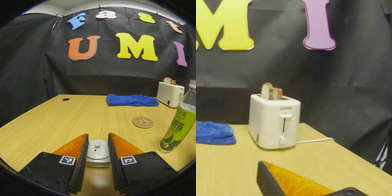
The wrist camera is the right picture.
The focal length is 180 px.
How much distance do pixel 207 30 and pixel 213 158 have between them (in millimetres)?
590

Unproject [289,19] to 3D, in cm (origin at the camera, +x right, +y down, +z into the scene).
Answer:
(0.9, -36.8, 67.1)

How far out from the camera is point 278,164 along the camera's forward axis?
416mm

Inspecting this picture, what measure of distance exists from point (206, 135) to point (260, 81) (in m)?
0.31

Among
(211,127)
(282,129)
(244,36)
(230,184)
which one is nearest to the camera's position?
(230,184)

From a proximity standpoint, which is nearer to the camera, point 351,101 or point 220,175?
point 220,175

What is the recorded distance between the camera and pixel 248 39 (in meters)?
0.66

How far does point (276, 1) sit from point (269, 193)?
31.92 inches

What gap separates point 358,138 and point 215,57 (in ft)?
2.46

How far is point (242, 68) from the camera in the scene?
0.66 metres

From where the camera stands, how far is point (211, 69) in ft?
2.07

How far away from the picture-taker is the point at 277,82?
2.255ft

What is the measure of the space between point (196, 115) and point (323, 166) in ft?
1.83

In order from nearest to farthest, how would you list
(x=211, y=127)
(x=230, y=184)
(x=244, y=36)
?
(x=230, y=184) → (x=211, y=127) → (x=244, y=36)

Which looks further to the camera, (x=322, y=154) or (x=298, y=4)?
(x=298, y=4)

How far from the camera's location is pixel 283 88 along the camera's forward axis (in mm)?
699

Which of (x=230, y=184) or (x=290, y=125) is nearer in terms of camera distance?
(x=230, y=184)

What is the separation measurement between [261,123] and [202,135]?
206 mm

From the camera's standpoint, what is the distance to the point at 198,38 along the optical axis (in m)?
0.62

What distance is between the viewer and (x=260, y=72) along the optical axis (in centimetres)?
66.9

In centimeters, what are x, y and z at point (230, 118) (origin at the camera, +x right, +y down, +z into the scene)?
(-26.5, 10.1, 69.1)

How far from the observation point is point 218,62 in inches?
25.07

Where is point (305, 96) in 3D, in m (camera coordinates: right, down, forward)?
(0.048, -0.007, 0.724)
